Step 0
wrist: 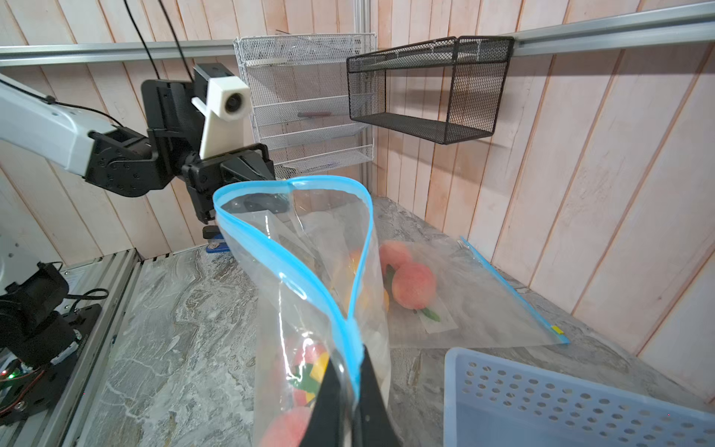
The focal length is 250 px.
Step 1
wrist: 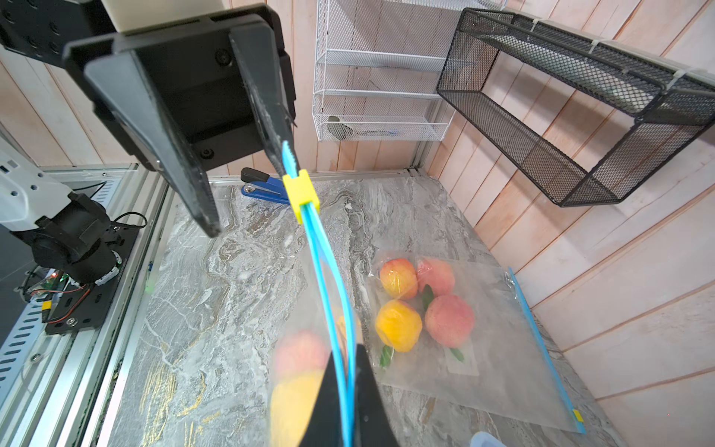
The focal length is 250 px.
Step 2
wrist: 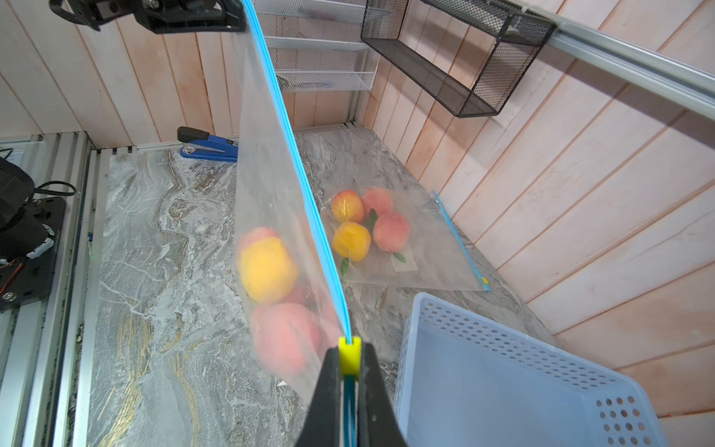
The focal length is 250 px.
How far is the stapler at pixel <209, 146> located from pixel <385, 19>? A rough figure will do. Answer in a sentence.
My estimate is 50 centimeters.

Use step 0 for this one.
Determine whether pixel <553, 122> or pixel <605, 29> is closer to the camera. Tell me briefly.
Pixel <605, 29>.

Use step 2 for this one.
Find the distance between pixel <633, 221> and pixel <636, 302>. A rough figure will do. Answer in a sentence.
It comes to 12 centimeters.

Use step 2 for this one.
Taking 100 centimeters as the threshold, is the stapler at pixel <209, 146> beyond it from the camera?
No.

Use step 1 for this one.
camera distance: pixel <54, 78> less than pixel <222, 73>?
No.

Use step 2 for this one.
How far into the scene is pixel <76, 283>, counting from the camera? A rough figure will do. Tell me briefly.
About 39 centimeters.

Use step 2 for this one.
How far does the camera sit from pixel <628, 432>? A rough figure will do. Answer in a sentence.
That's 35 centimeters.

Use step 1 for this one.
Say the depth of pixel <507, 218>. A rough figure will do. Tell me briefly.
Around 54 centimeters.

